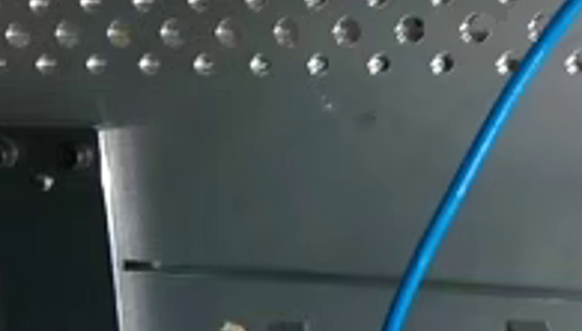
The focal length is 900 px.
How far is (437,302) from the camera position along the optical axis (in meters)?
0.281

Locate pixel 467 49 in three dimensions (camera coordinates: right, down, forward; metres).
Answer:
(0.052, -0.034, 0.267)

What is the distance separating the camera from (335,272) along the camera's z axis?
0.964ft

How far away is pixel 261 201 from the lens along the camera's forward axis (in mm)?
301

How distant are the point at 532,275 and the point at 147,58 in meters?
0.145

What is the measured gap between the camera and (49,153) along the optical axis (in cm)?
32.6

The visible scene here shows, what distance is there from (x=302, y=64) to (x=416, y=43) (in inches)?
1.47

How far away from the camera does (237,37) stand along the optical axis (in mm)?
296

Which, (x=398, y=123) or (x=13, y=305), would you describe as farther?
(x=13, y=305)

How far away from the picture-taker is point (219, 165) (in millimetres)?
305

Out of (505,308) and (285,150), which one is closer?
(505,308)

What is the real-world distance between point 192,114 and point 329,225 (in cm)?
5.9

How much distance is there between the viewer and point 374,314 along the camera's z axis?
29.0cm

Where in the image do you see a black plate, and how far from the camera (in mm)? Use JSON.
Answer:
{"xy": [58, 257], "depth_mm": 332}

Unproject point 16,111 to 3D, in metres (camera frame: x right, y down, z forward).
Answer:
(-0.095, -0.018, 0.333)

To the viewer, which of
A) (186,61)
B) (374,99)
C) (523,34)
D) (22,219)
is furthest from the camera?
(22,219)

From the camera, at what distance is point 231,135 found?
30.2 centimetres

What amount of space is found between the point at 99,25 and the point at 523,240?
157 millimetres
